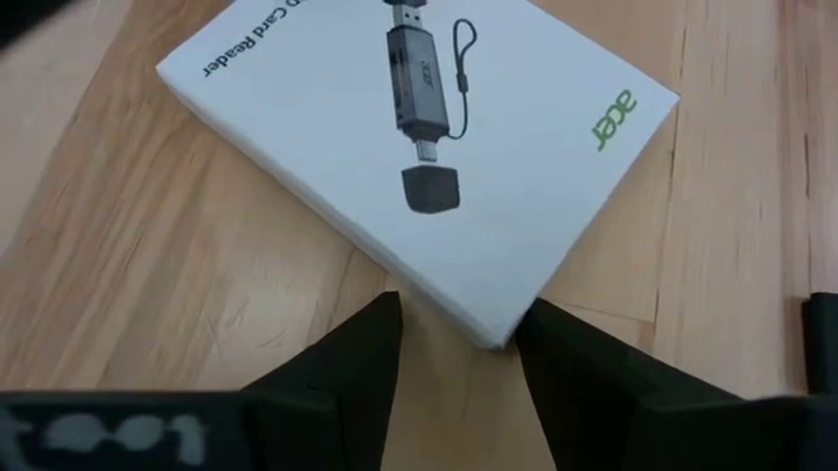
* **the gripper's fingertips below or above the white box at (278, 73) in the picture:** Below
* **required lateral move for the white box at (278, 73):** Left
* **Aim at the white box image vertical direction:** Up
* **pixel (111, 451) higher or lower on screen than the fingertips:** Lower
